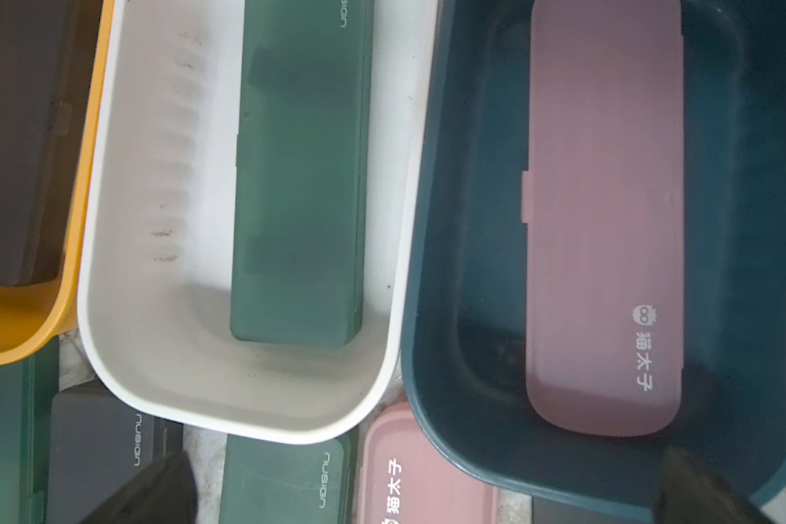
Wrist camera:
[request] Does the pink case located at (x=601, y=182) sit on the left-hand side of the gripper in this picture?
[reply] Nope
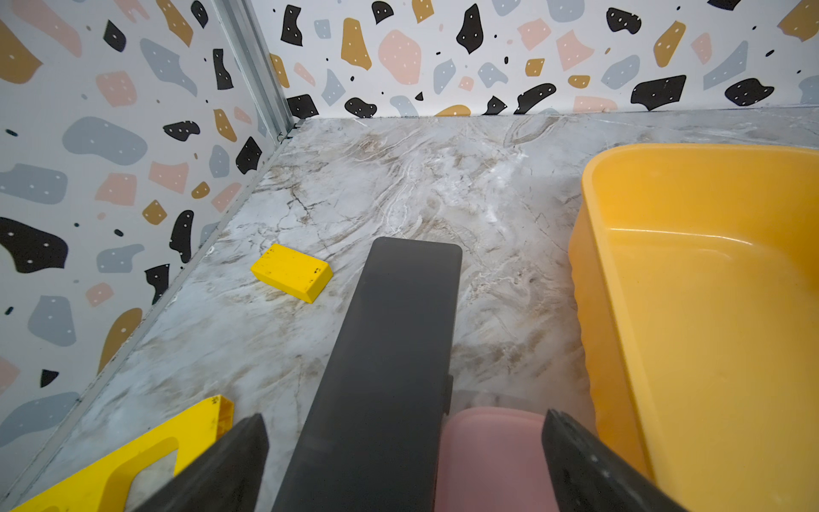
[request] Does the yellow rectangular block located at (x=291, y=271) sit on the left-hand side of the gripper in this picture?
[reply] Yep
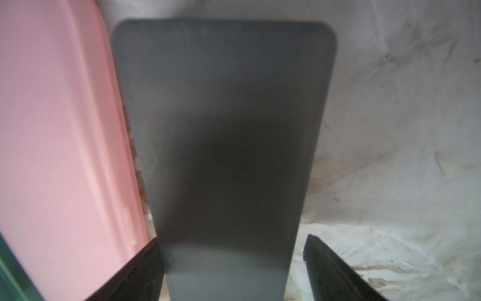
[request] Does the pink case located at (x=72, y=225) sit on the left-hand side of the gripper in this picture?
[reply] Yep
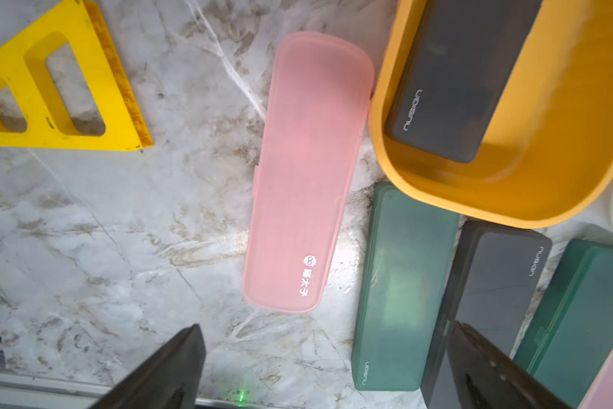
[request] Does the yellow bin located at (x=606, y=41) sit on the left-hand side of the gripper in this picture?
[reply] Nope
